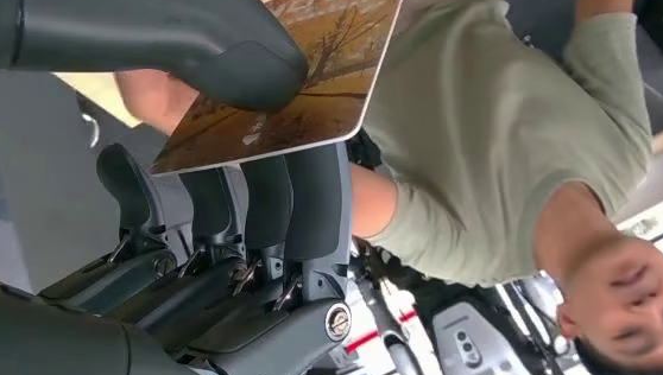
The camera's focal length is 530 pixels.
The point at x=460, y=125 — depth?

72.2 cm, roughly.

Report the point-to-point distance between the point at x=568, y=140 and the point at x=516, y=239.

14.6 cm

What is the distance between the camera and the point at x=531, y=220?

Roughly 69.1 cm from the viewpoint.

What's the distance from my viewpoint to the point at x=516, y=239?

It's roughly 70.3 cm from the lens.

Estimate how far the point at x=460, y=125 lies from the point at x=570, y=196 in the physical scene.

About 17.0 cm, straight-line.

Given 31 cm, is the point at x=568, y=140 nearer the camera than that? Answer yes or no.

no

